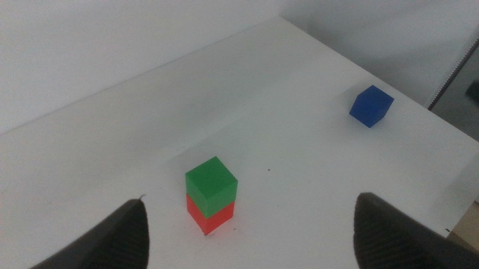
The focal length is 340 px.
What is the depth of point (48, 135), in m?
0.605
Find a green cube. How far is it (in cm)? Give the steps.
Location: (212, 182)
Endpoints: (198, 165), (225, 206)
Size in the image = sqrt((225 - 198)**2 + (206 - 165)**2) = 49 px
Actual size ~ 6.7 cm
Distance = focal length * actual size / size in the image = 340 * 6.7 / 49 = 46.5 cm
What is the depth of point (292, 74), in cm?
73.9
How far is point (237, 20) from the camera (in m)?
0.821
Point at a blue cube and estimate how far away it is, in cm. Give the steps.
Location: (373, 101)
Endpoints: (360, 121), (381, 90)
Size in the image = sqrt((381 - 360)**2 + (121 - 90)**2) = 37 px
Actual size ~ 6.8 cm
Distance = focal length * actual size / size in the image = 340 * 6.8 / 37 = 62.5 cm
